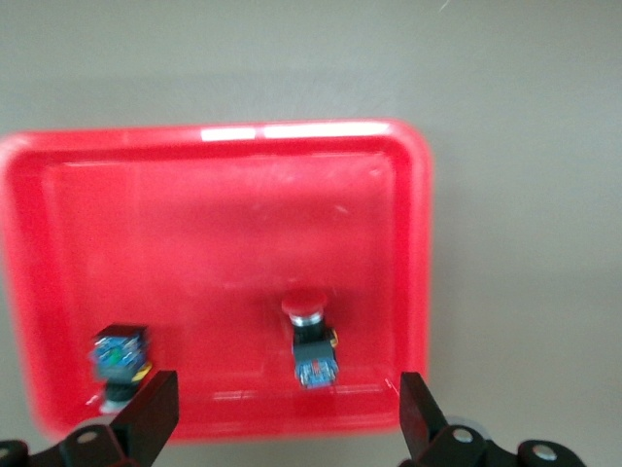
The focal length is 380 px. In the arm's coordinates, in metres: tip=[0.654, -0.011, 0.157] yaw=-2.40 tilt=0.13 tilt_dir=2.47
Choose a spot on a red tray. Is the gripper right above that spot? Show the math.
Red tray: at (178, 231)
Spot straight below the gripper: (297, 270)
Error right in the image ≈ -0.098 m
Error up in the image ≈ 0.037 m
Image right, in the arm's axes = (cos(yaw), sin(yaw)) = (cos(-2.40), sin(-2.40)) = (-0.737, -0.675)
Image up, in the arm's axes = (-sin(yaw), cos(yaw)) = (0.675, -0.737)
Move = error right × image right + error up × image up = -0.098 × (-0.737, -0.675) + 0.037 × (0.675, -0.737) = (0.097, 0.039) m
Goal = tip + move = (0.654, -0.011) + (0.097, 0.039) = (0.751, 0.028) m
Length of the move = √(0.097² + 0.039²) = 0.105 m
Lined up (within 0.02 m)? 0.105 ≥ 0.02, so no
